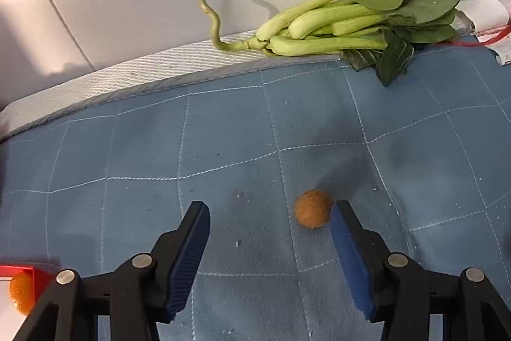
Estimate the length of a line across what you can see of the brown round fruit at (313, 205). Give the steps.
Actual size ≈ 2.1 cm
Edges: (306, 227), (319, 190)
Size in pixels = √((319 − 306)² + (227 − 190)²) = 39 px
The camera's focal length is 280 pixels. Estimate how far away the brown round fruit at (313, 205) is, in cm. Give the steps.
Depth = focal length × actual size ÷ size in pixels = 280 × 2.1 ÷ 39 = 15.1 cm
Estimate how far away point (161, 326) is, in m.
0.125
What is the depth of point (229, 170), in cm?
17.8
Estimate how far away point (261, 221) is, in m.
0.157
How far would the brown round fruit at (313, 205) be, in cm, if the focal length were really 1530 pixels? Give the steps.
Depth = focal length × actual size ÷ size in pixels = 1530 × 2.1 ÷ 39 = 82.4 cm
